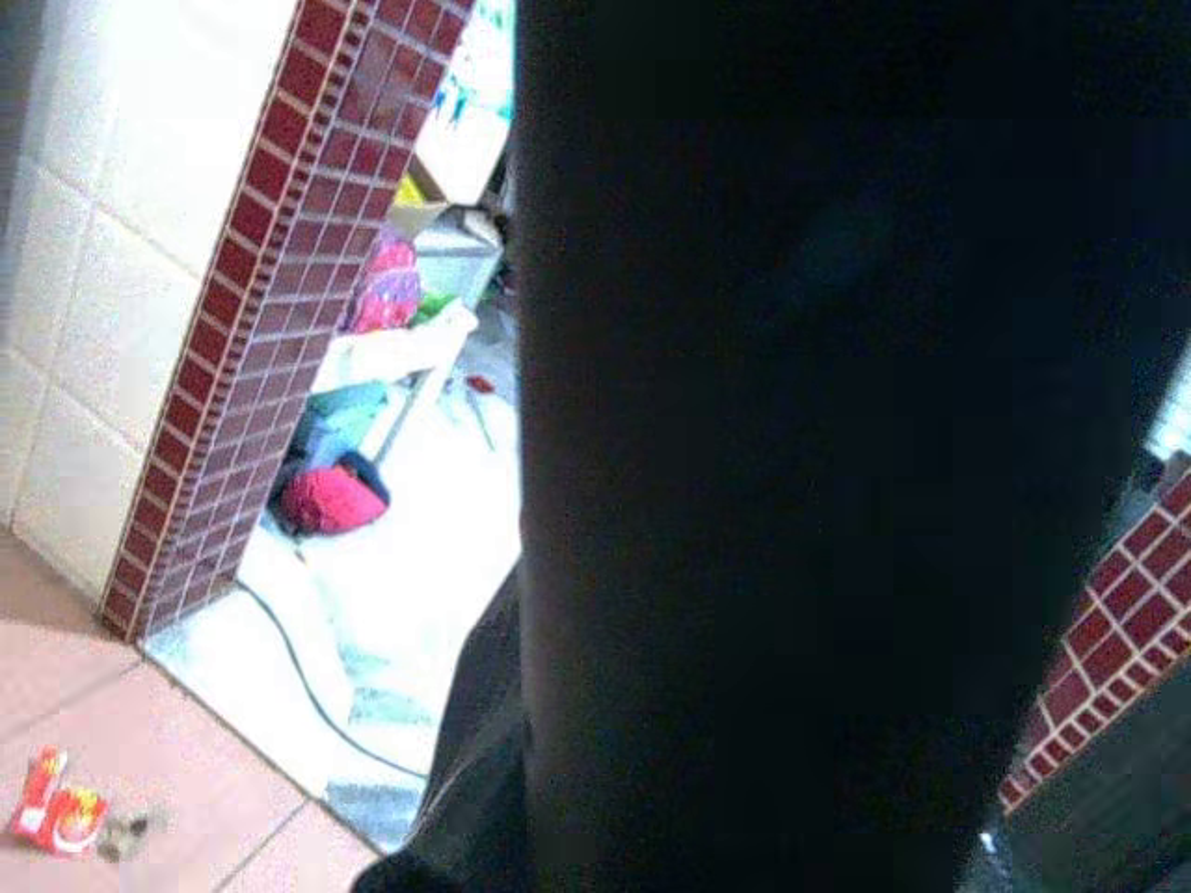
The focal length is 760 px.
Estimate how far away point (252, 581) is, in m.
1.153
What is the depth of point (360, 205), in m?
0.841
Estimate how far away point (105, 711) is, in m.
0.882
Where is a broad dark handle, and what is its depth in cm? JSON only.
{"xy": [799, 447], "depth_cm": 5.7}
